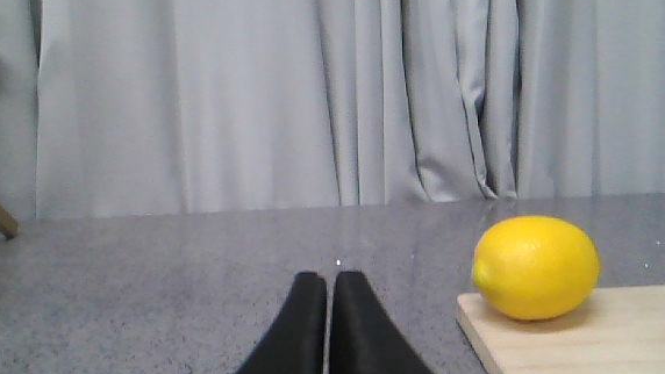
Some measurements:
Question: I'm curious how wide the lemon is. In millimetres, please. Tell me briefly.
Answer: Measured across, the lemon comes to 78 mm.

